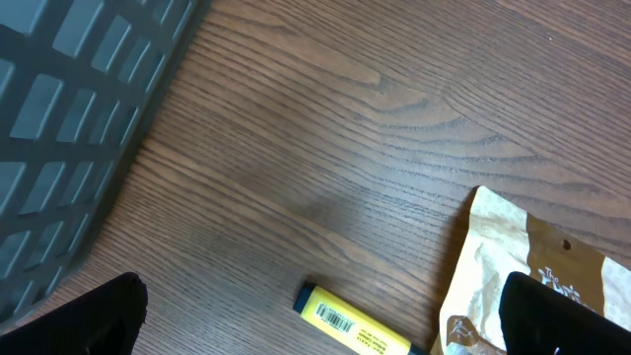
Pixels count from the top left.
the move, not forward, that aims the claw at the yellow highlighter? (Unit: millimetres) 7 mm to the right; 111 mm down
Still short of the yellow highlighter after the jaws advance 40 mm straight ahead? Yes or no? yes
